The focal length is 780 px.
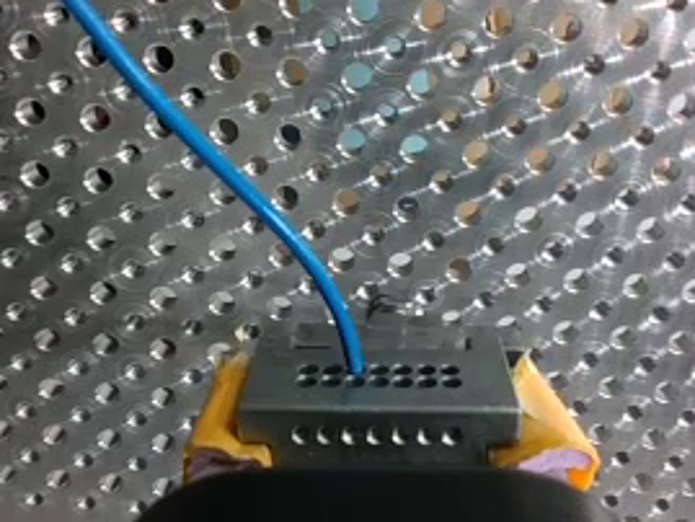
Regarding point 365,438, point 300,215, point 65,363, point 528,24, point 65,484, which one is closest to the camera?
point 365,438

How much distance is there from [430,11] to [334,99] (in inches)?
1.52

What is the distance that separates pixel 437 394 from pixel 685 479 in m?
0.221

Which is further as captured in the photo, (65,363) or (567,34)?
(65,363)

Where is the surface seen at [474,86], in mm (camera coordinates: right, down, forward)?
(39, -54, 239)

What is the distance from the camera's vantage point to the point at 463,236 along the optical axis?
25.8 cm

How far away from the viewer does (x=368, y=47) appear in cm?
23.6

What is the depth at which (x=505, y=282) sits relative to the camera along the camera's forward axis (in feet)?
0.868

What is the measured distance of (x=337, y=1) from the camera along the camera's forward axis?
0.760 ft

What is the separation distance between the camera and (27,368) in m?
0.283

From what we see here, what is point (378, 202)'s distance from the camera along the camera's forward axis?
255mm

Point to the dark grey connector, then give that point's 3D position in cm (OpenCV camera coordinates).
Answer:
(378, 396), at (0.5, 2.0, 11.4)

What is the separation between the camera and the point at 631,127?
0.242 m

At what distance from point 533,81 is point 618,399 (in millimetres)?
121

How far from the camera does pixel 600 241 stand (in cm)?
25.7

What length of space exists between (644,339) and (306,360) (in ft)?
0.609

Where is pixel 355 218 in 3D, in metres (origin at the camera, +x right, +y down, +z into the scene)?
(0.003, -0.014, 0.257)

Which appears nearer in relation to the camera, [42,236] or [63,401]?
[42,236]
